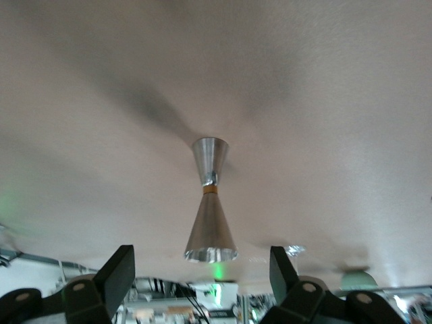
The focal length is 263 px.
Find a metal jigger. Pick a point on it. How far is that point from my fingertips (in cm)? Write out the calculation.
Where the fingertips would meet: at (201, 263), depth ≈ 16.4 cm
Metal jigger: at (210, 203), depth ≈ 24.4 cm
Ahead = object depth - fingertip depth = 24.4 - 16.4 = 8.0 cm
Right of the fingertips ≈ 0.3 cm
Down from the fingertips ≈ -2.6 cm
Distance = sqrt(ahead^2 + right^2 + down^2) = sqrt(8.0^2 + 0.3^2 + (-2.6)^2) = 8.4 cm
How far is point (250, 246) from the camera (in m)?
0.648
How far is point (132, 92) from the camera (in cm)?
21.3
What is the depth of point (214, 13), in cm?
16.0
